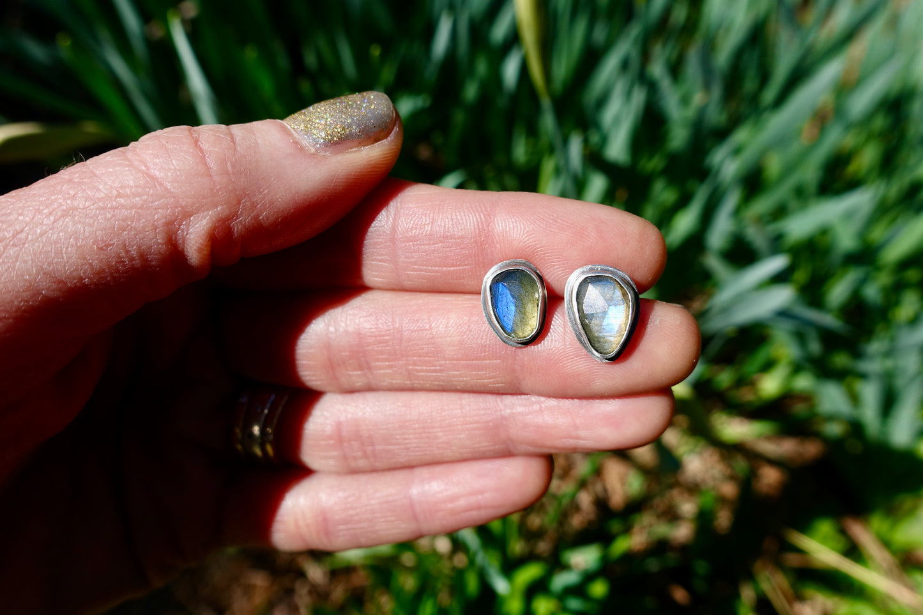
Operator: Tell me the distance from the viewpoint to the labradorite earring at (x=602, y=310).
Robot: 114 mm
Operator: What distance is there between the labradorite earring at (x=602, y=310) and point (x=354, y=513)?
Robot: 59 mm
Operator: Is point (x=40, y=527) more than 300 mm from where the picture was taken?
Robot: No
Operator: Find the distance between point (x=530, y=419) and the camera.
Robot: 125 mm
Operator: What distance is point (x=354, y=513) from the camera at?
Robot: 134 mm
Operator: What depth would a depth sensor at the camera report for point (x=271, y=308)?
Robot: 132 mm
